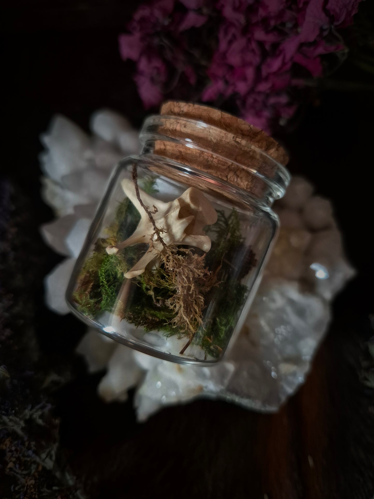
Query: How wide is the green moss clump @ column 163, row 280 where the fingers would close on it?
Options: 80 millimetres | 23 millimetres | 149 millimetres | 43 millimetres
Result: 43 millimetres
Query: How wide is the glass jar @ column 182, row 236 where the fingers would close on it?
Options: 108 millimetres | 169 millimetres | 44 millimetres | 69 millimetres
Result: 44 millimetres
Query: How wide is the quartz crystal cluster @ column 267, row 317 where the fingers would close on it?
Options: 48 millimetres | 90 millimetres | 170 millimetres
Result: 90 millimetres
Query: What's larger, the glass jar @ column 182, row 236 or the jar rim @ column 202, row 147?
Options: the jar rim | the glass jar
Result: the glass jar
